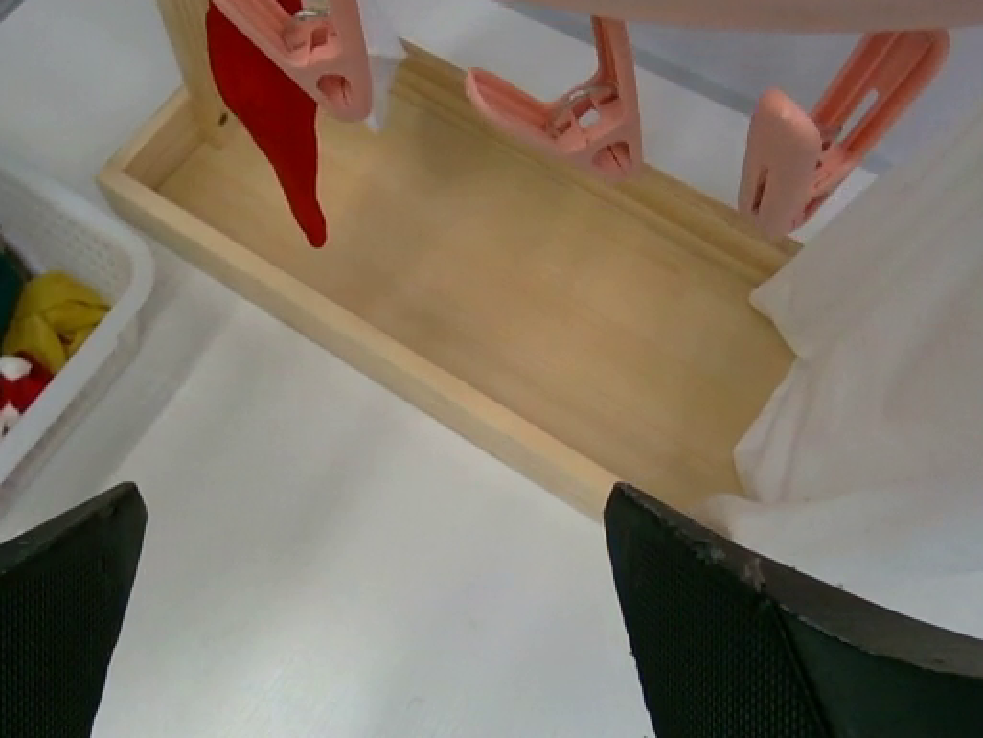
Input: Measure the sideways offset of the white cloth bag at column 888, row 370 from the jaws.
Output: 26.7 cm right
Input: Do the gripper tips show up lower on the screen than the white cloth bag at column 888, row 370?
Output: yes
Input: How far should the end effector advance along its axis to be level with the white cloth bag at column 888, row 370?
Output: 18.1 cm
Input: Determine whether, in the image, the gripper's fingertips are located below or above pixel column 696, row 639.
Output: above
